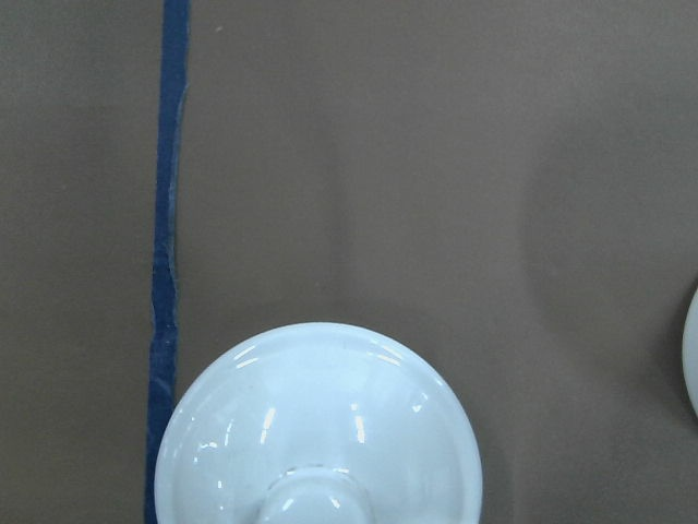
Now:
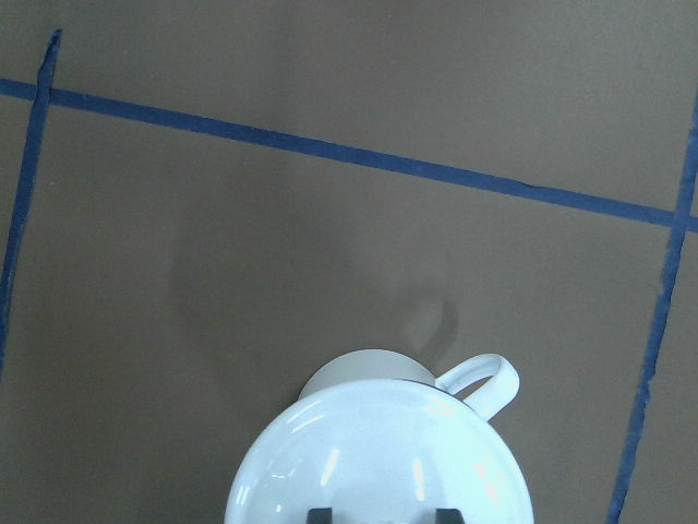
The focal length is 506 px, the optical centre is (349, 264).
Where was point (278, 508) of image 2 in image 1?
moved
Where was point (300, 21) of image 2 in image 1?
out of view
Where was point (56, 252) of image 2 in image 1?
[242, 141]
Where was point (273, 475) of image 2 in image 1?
moved
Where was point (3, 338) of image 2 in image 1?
[172, 302]
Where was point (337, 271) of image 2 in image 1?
out of view
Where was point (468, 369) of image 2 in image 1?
out of view
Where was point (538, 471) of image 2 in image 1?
out of view
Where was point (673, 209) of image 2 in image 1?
out of view
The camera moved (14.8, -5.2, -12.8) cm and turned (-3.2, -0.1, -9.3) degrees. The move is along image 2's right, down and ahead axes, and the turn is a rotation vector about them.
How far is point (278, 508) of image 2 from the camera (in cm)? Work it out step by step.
Match in image 1: it moved, so can't triangulate
Depth ≈ 17.1 cm
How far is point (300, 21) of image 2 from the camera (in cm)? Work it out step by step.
Match in image 1: out of view, so can't triangulate
Depth ≈ 30.1 cm
